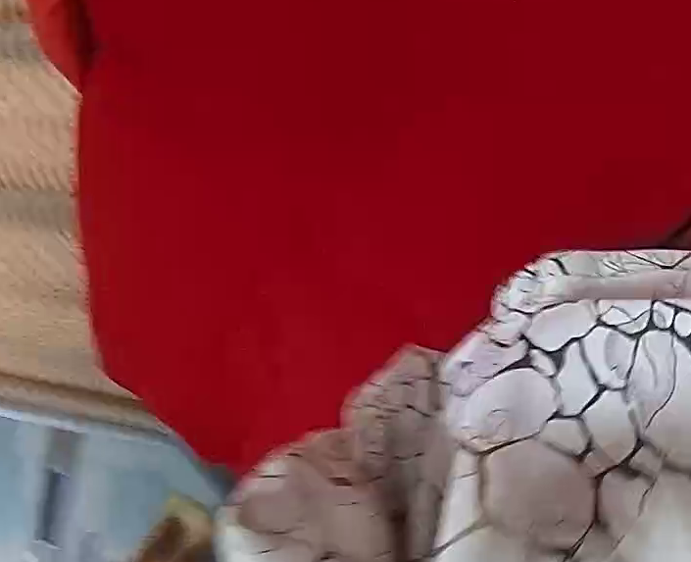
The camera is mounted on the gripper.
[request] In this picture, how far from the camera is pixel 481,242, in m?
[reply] 0.440 metres
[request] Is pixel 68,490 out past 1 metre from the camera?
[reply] yes
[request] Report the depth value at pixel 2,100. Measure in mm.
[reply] 884 millimetres
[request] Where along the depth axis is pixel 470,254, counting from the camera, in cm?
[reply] 45.4 centimetres
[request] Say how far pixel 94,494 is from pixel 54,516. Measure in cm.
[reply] 12.9 centimetres
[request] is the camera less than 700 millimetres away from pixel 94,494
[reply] no
